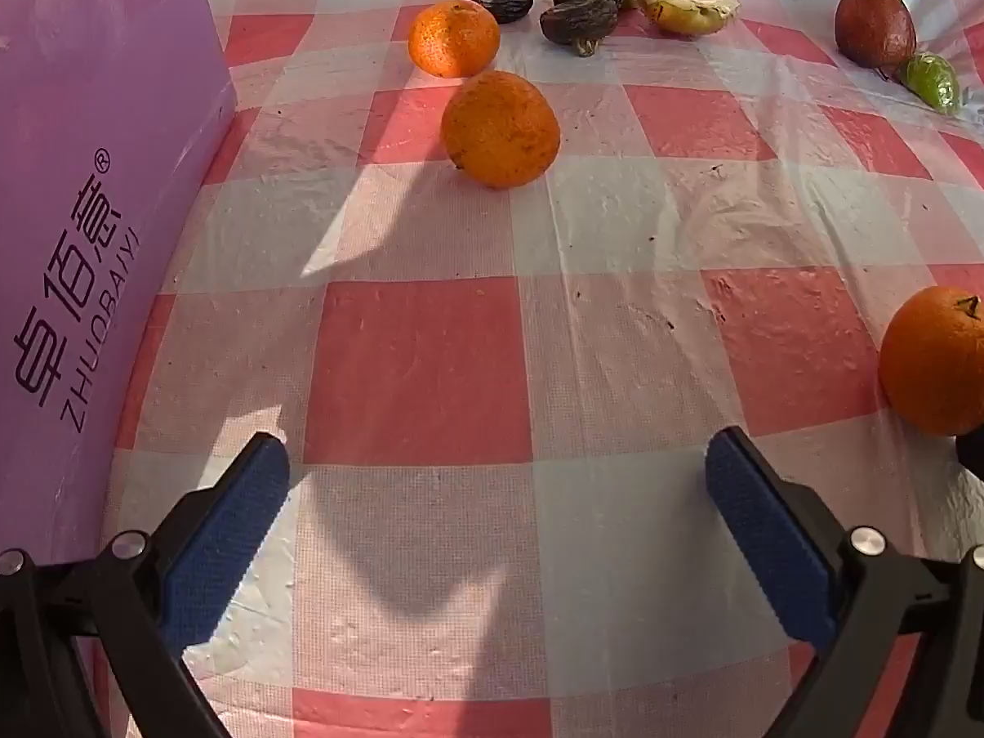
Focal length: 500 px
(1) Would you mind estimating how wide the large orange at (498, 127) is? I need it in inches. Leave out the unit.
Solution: 1.4
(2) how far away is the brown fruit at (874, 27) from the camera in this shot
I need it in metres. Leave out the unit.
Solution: 0.227
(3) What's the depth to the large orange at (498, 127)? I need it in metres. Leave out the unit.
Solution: 0.142
